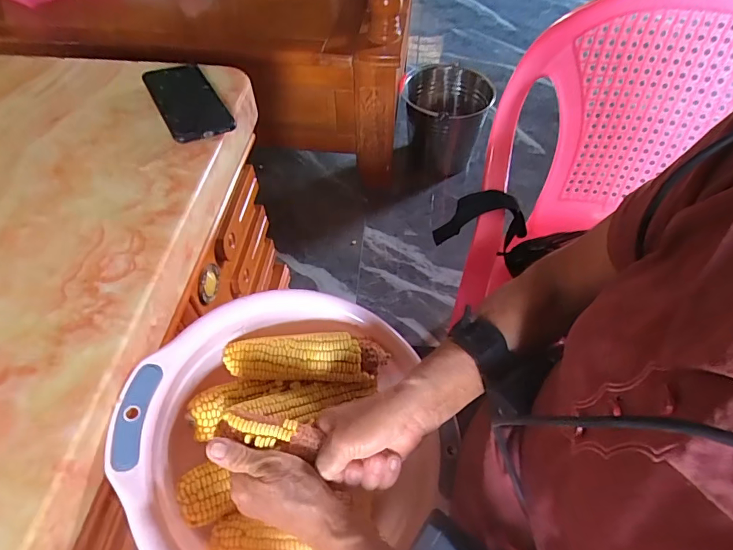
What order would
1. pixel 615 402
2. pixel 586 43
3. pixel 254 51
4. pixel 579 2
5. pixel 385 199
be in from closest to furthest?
pixel 615 402 < pixel 586 43 < pixel 254 51 < pixel 385 199 < pixel 579 2

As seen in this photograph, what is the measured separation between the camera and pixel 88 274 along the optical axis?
417mm

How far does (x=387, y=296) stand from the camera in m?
1.072

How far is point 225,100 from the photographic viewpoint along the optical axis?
0.577 metres

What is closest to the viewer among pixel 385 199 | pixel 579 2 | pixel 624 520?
pixel 624 520

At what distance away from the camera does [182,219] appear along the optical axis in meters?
0.456

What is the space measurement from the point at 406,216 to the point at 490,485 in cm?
93.4

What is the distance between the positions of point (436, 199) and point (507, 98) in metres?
0.661

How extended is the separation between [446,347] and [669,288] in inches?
7.27

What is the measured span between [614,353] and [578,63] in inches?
20.74

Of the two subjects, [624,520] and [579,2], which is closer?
[624,520]

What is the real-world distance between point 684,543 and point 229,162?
1.730 ft

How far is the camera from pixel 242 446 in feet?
1.166

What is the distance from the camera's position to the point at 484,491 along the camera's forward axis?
1.203 ft

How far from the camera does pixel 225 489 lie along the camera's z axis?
405 millimetres

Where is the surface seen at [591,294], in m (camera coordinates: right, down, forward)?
(0.197, 0.017, 0.395)

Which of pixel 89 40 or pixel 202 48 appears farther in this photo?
pixel 89 40

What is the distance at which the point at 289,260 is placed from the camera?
110.7cm

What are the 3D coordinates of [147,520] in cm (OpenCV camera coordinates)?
(-16.5, 18.5, 34.0)

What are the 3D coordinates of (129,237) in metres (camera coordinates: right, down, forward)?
(-0.233, -0.037, 0.443)

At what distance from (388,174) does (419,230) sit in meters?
0.200

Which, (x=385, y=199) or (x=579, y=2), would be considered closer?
(x=385, y=199)

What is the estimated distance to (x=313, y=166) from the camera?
4.736 ft
